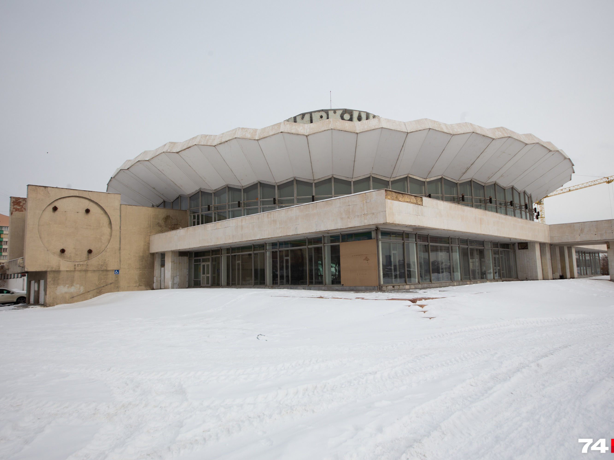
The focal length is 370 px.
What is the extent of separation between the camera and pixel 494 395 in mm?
4590

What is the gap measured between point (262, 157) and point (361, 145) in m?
6.39

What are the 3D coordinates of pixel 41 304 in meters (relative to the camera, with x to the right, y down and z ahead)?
(-18.68, 5.25, 26.33)

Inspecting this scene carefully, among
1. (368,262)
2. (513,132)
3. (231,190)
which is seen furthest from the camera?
(231,190)

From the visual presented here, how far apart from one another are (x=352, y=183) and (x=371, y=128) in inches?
161

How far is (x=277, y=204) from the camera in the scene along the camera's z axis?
2495cm

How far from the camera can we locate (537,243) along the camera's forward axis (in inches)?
1079

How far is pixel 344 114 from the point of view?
28867mm

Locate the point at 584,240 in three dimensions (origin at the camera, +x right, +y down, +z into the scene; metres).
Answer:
(19.81, 0.71, 25.68)

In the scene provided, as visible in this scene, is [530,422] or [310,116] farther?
[310,116]

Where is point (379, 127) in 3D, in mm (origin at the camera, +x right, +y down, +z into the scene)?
(4104, -5748, 20541)

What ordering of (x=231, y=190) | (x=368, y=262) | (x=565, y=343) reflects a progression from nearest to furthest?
(x=565, y=343) → (x=368, y=262) → (x=231, y=190)

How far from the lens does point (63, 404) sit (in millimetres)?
4988

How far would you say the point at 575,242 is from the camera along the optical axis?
27.3 m

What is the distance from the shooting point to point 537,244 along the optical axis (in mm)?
27452

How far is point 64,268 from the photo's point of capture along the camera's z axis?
26049 mm

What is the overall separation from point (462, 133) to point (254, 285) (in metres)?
15.9

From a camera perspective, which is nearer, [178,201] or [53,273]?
[53,273]

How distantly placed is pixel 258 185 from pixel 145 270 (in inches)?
479

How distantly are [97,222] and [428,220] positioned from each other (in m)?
23.6

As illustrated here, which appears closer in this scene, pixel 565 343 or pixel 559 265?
pixel 565 343

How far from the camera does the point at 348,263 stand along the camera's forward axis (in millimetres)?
18936

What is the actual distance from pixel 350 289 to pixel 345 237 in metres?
2.67
